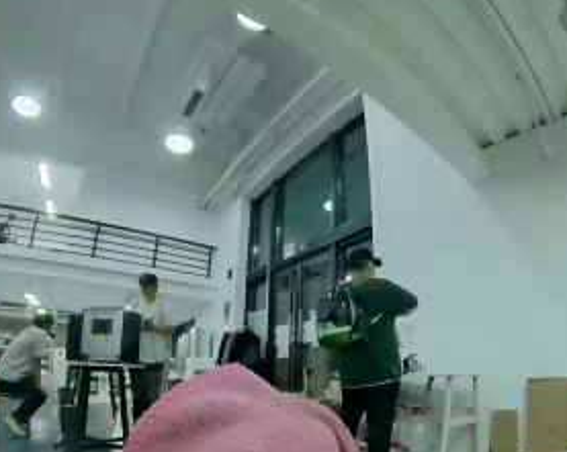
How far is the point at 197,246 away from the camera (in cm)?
725.1

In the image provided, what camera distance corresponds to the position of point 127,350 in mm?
2333

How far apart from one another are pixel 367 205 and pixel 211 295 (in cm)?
409.6

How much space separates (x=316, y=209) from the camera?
543.9cm

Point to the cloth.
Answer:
[228, 448]

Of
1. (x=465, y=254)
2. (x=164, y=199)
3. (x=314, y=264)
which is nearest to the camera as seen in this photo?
(x=465, y=254)

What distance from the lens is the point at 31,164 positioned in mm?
5784

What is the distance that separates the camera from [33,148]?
5773mm

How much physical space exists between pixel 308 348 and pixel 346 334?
2.644 meters

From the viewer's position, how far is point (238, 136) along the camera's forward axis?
664.2 centimetres

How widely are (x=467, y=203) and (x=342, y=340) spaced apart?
6.038ft

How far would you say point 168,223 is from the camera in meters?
7.079

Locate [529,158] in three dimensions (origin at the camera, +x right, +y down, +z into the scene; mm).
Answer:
(2043, -718, 2343)

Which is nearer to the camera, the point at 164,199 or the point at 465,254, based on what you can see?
the point at 465,254

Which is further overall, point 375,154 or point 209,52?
point 209,52

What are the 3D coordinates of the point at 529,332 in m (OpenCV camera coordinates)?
(1.845, 0.663, 1.846)

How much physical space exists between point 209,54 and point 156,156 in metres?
2.684

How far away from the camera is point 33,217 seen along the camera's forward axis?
5377 millimetres
